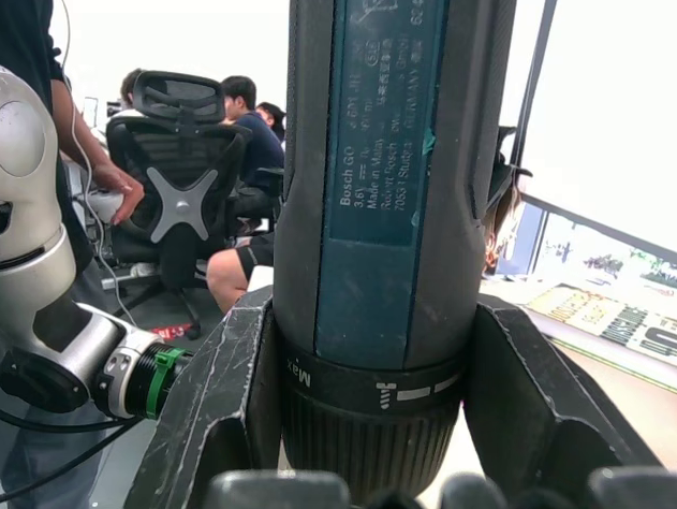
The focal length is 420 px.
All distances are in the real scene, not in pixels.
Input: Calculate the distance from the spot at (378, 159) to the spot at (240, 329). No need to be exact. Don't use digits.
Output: thirty-six millimetres
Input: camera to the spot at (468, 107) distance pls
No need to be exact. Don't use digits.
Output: sixty-two millimetres
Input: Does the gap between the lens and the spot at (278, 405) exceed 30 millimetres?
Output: yes
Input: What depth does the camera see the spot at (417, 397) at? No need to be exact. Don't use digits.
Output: seventy-three millimetres
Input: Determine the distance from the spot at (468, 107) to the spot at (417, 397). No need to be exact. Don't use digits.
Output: forty-eight millimetres
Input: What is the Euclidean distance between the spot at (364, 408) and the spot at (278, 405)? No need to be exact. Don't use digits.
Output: seventeen millimetres
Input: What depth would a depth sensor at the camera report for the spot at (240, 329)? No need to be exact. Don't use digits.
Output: seventy-two millimetres
